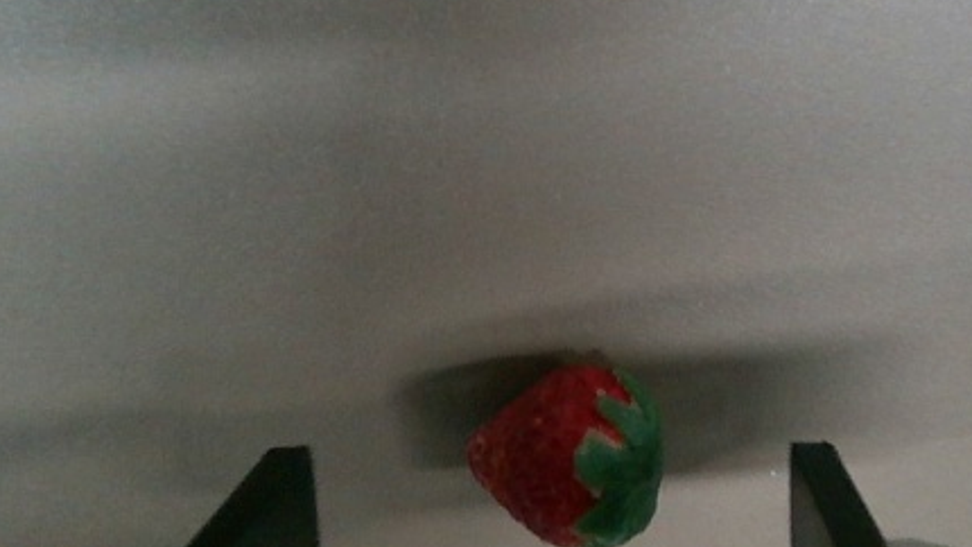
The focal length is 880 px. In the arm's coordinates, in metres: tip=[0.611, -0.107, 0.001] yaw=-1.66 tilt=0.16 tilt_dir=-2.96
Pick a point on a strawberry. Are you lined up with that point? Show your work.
Strawberry: pixel (566, 455)
Where the gripper would land: (553, 468)
Offset right in the picture ≈ 0.003 m
Offset up in the picture ≈ 0.012 m
Picture right, in the arm's axes = (cos(yaw), sin(yaw)) = (cos(-1.66), sin(-1.66)) = (-0.089, -0.996)
Picture up, in the arm's axes = (-sin(yaw), cos(yaw)) = (0.996, -0.089)
Move = offset right * picture right + offset up * picture up = 0.003 * (-0.089, -0.996) + 0.012 * (0.996, -0.089) = (0.012, -0.004) m
Goal = tip + move = (0.611, -0.107) + (0.012, -0.004) = (0.623, -0.111) m
Distance to move = sqrt(0.012^2 + (-0.004)^2) = 0.013 m
Lined up (within 0.02 m)? 0.013 < 0.02, so yes
